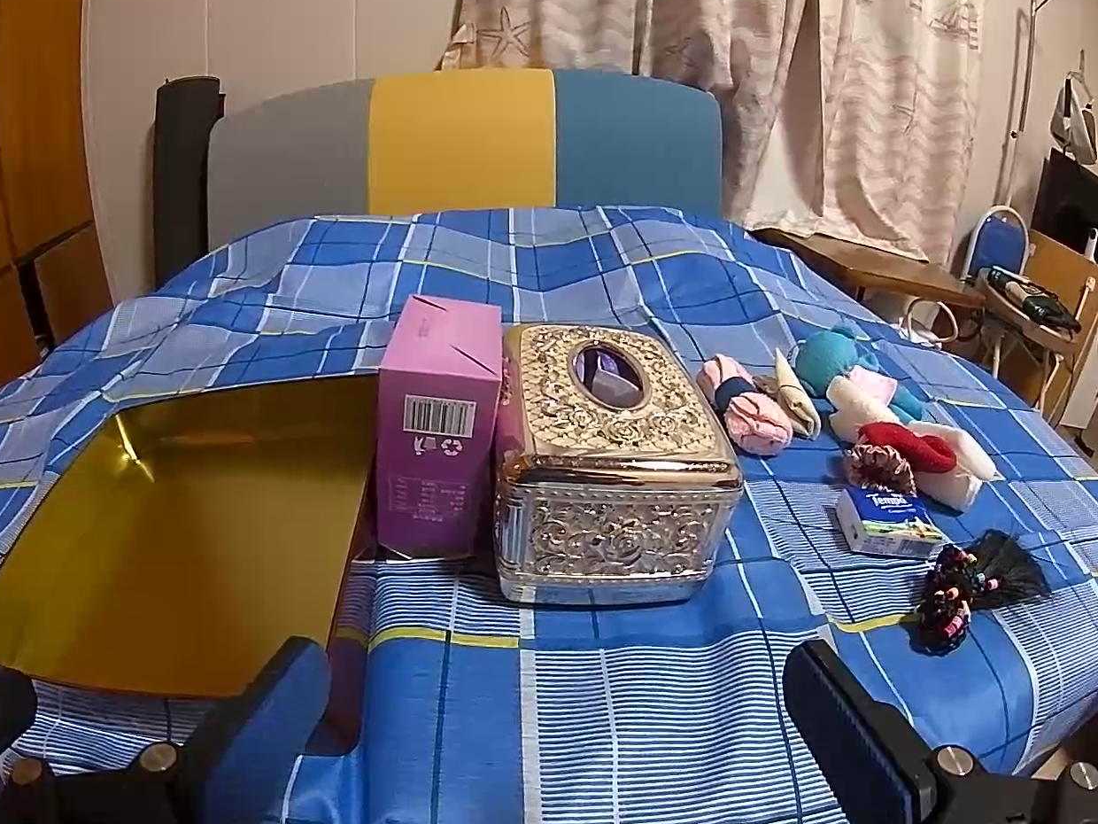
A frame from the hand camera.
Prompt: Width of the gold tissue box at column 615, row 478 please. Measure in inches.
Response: roughly 4.6 inches

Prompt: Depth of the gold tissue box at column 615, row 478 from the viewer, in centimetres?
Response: 24.6 centimetres.

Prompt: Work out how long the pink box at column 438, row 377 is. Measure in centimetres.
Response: About 15.1 centimetres.

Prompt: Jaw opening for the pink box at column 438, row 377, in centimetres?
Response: Close to 5.8 centimetres.

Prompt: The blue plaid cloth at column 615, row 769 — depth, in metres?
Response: Close to 0.222 metres.

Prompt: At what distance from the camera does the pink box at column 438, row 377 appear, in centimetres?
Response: Somewhere near 24.5 centimetres.

